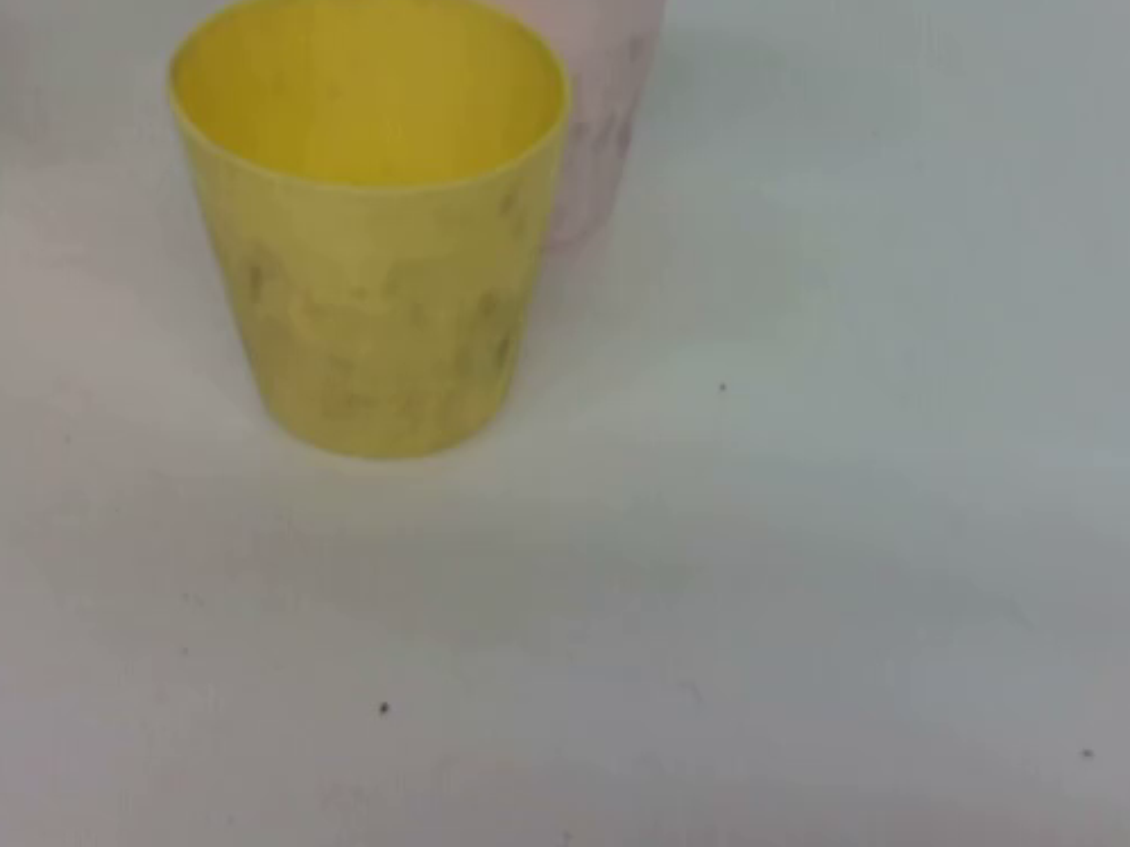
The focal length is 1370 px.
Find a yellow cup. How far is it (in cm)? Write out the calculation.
Pixel: (377, 209)
Endpoints: (218, 259), (561, 164)
Size in the image = √((561 − 218)² + (259 − 164)²) = 356 px
Physical size ≈ 7.0 cm
Depth = focal length × physical size ÷ size in the image = 1370 × 7.0 ÷ 356 = 26.9 cm
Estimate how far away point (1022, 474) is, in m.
0.33
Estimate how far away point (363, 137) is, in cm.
31.5
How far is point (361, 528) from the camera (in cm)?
29.5
